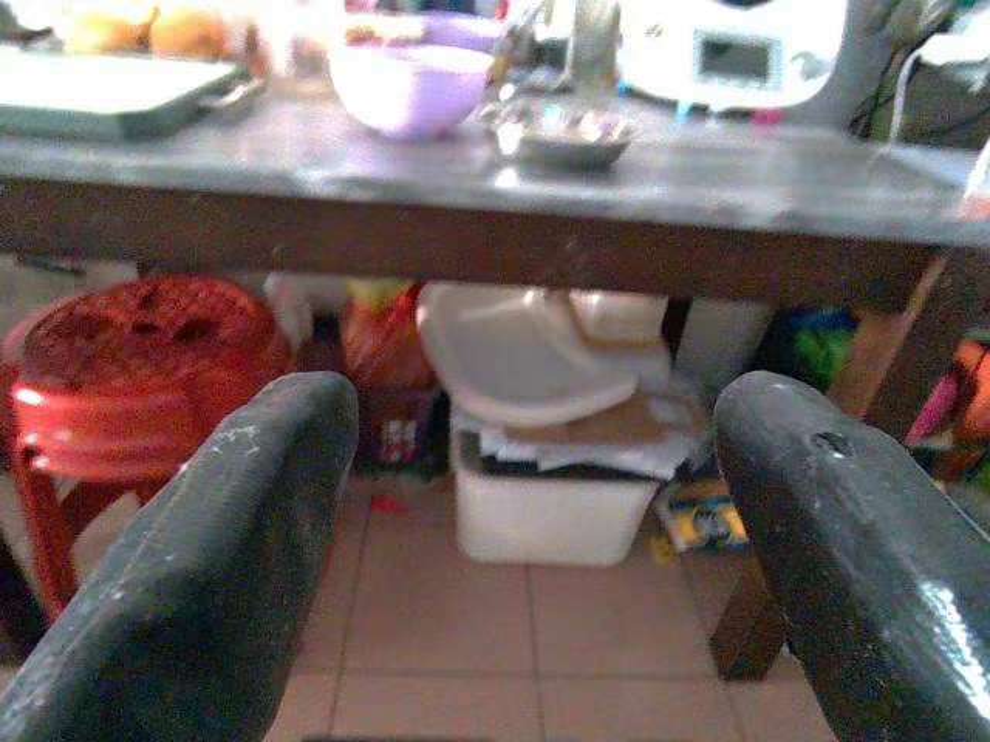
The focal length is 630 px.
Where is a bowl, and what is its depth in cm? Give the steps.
Position in the image: (413, 91)
Edge pixels: (337, 92), (483, 92)
Size in the image = 483 - 337 = 146 px
Physical size ~ 11.8 cm
Depth = focal length * physical size / size in the image = 630 * 11.8 / 146 = 50.9 cm
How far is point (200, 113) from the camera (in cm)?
54.3
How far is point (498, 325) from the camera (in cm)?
107.3
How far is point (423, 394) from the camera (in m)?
1.090
